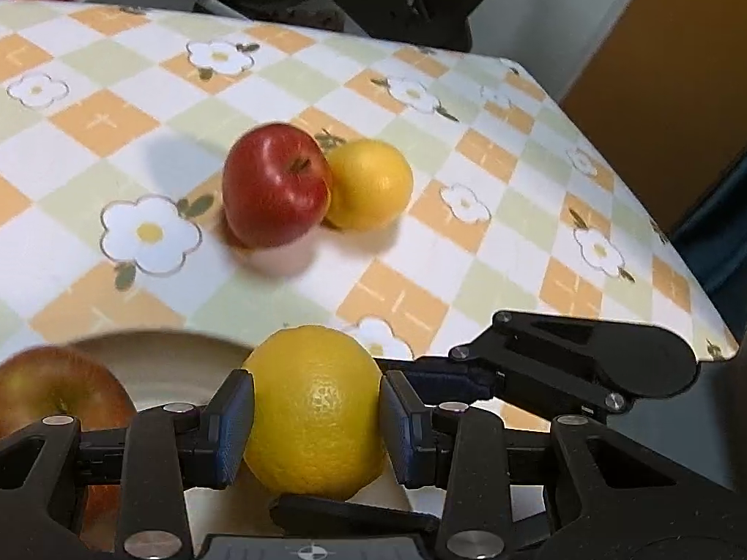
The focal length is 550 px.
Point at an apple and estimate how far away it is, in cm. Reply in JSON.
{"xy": [277, 178], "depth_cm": 26.8}
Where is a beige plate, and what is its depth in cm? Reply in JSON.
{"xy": [160, 366], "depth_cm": 22.3}
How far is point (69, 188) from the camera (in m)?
0.285
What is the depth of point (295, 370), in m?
0.157
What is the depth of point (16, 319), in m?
0.226
